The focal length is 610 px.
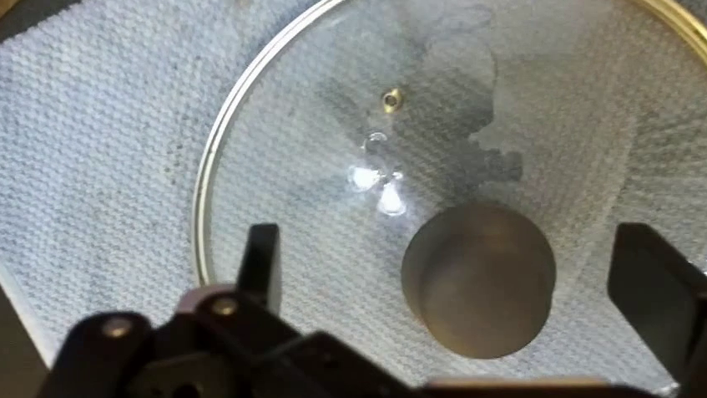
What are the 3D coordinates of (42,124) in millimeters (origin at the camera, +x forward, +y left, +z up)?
(293, 152, 36)

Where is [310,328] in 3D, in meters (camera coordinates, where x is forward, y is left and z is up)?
(0.316, 0.022, -0.066)

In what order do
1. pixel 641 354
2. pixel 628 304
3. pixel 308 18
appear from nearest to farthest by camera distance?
pixel 628 304
pixel 308 18
pixel 641 354

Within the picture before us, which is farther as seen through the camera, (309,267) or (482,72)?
(309,267)

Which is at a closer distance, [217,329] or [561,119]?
[217,329]

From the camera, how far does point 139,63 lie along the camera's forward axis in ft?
0.922

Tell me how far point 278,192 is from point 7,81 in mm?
139

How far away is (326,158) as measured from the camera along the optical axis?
28.8 cm

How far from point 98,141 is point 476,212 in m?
0.183

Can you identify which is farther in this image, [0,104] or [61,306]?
[61,306]

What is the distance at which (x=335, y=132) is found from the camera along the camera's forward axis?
0.933ft

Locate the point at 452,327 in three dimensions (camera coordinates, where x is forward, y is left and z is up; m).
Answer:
(0.232, -0.037, -0.048)

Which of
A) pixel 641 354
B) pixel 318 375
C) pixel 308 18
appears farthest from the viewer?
pixel 641 354

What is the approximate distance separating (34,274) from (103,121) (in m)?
0.094

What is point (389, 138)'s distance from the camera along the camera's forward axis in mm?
283

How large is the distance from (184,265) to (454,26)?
0.572ft

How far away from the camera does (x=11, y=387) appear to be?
353 mm

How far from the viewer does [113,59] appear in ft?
0.923

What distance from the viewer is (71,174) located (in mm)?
299

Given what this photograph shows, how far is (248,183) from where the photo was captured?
0.295m

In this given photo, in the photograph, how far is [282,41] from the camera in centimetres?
27.3

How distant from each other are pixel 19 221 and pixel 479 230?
23.3cm

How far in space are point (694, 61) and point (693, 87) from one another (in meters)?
0.011
